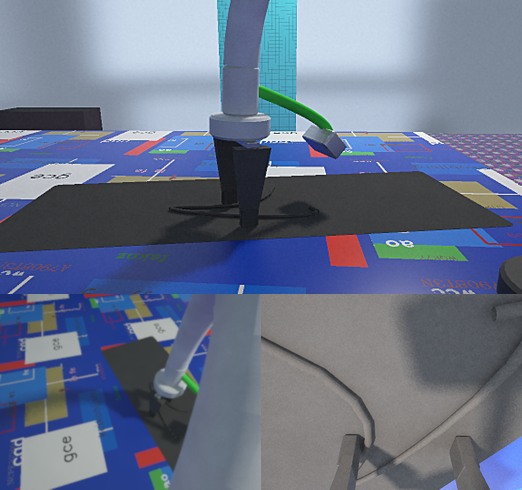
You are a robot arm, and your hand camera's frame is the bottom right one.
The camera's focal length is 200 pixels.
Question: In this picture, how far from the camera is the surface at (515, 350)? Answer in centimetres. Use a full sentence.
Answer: Along the camera's viewing axis, the surface at (515, 350) is 7.7 centimetres out.

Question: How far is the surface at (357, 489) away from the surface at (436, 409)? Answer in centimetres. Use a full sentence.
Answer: From the surface at (357, 489) to the surface at (436, 409) it is 13.7 centimetres.

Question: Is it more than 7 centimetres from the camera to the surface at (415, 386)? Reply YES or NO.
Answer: YES

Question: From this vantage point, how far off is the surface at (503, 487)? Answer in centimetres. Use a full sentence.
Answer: The range from the camera to the surface at (503, 487) is 18.9 centimetres.

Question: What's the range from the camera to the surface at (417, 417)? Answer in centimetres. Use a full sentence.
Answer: The z-distance from the camera to the surface at (417, 417) is 11.2 centimetres.

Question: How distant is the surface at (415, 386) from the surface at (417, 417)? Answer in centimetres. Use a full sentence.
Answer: In the real scene, the surface at (417, 417) and the surface at (415, 386) are separated by 2.4 centimetres, point to point.

